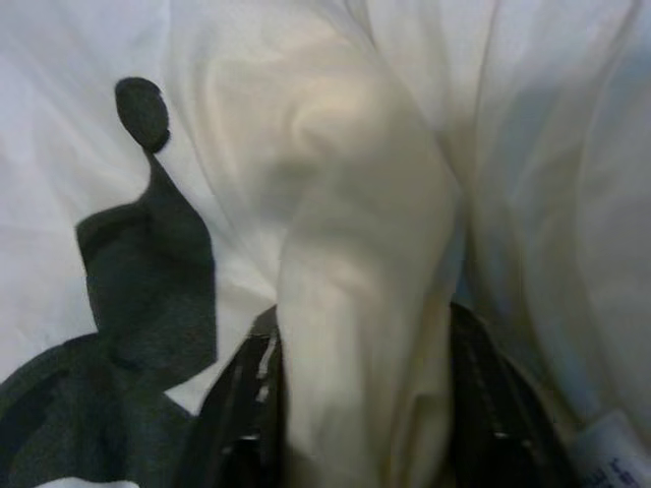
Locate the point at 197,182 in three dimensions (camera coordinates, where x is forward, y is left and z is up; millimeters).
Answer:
(116, 37, 17)

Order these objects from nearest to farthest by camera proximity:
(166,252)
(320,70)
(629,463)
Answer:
(629,463), (320,70), (166,252)

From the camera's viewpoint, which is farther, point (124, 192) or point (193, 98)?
point (124, 192)

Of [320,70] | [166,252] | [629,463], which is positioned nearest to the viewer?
[629,463]

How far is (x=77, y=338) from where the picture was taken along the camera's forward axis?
0.397 feet

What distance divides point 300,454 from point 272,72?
0.082 m

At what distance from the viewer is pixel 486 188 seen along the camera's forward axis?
94 mm

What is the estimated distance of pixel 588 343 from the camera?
8.2cm

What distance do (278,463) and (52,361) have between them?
3.53 inches

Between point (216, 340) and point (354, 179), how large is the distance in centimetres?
5.5

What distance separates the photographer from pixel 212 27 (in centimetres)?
10.4

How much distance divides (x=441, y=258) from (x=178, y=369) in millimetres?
71

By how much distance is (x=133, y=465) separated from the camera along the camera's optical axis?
10.4 cm

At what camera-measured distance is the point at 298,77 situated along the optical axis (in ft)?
0.321

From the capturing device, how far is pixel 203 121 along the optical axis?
10.7 centimetres

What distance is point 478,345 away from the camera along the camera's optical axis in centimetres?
7.5

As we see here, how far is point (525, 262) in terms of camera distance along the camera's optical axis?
0.295 feet

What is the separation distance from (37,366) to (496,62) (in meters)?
0.148

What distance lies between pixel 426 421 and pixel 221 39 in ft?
0.321

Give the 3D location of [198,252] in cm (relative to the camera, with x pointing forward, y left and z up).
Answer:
(11.5, 3.6, -0.2)

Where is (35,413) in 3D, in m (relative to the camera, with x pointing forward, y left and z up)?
(0.116, 0.082, -0.047)

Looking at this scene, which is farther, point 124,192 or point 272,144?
point 124,192

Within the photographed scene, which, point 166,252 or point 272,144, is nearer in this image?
point 272,144
